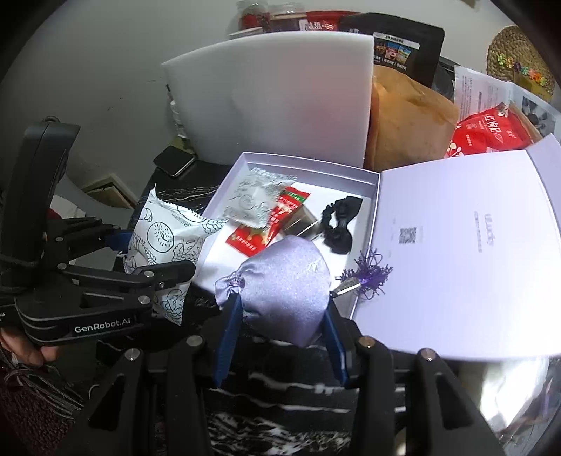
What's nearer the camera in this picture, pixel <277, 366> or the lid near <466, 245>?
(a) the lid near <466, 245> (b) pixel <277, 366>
a
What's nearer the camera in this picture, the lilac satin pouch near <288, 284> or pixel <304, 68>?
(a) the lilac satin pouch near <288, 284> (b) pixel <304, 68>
a
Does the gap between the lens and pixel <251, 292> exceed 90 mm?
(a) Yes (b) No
a
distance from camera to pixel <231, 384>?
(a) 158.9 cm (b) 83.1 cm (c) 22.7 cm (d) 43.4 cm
c
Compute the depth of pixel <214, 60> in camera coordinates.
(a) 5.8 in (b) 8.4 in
b
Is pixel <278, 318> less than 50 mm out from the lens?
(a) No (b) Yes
a
